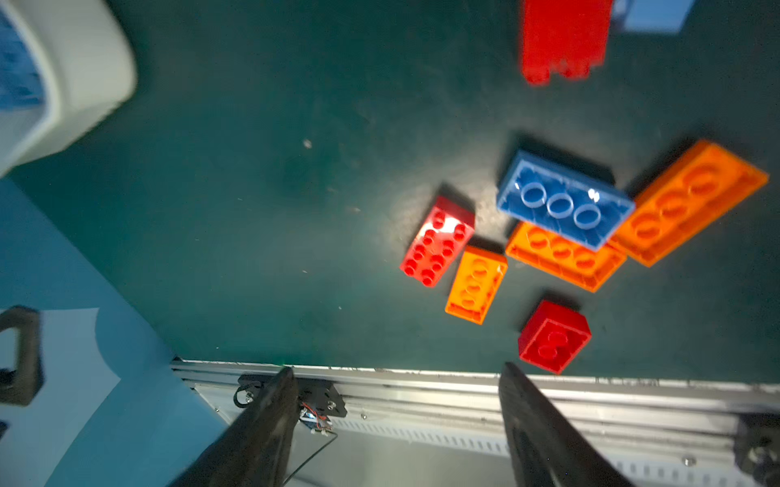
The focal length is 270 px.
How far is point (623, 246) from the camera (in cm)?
17.0
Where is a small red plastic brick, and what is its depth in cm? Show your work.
Pixel: (556, 332)
Edge pixels: (540, 367), (569, 309)
Size in the image = sqrt((569 - 540)^2 + (367 - 309)^2) = 65 px
Physical size: about 5.0 cm
Distance from the camera = focal length * physical size / size in the image = 270 * 5.0 / 65 = 20.8 cm
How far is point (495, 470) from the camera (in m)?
0.361
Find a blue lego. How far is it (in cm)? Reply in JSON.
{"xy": [548, 195], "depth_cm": 16.3}
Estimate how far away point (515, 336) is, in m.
0.246
